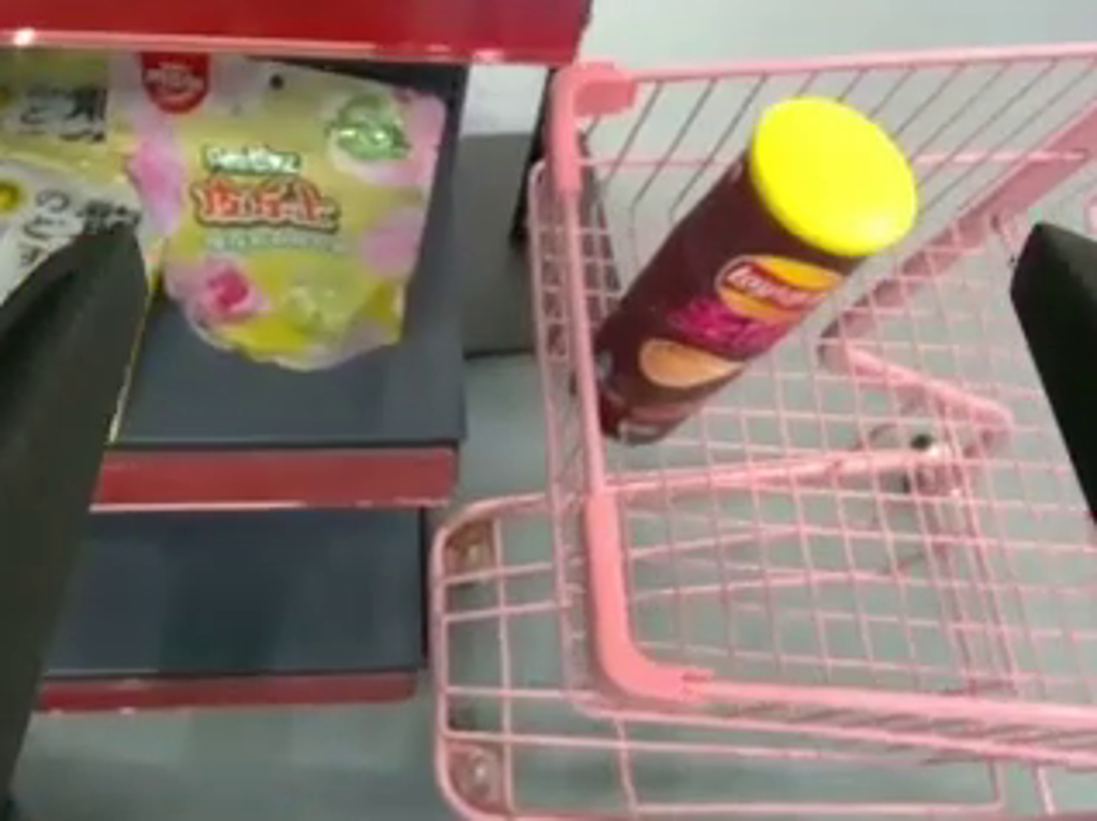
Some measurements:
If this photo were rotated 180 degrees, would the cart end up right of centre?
No.
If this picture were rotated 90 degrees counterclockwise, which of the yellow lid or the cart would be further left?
The yellow lid.
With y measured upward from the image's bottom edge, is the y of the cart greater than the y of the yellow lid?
No.
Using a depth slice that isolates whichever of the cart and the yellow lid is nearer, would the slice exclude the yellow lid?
No.
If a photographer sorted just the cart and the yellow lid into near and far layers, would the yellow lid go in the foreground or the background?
The foreground.
